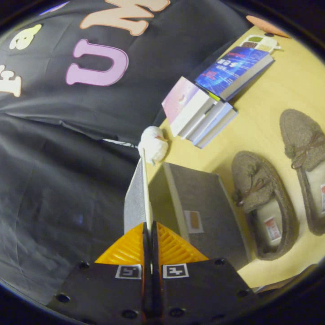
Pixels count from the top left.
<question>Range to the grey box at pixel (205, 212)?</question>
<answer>8.6 inches</answer>
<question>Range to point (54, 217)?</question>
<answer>19.3 inches</answer>
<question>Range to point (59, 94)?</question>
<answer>23.8 inches</answer>
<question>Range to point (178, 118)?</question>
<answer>16.5 inches</answer>
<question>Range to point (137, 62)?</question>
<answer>22.2 inches</answer>
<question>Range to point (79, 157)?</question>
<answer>28.8 inches</answer>
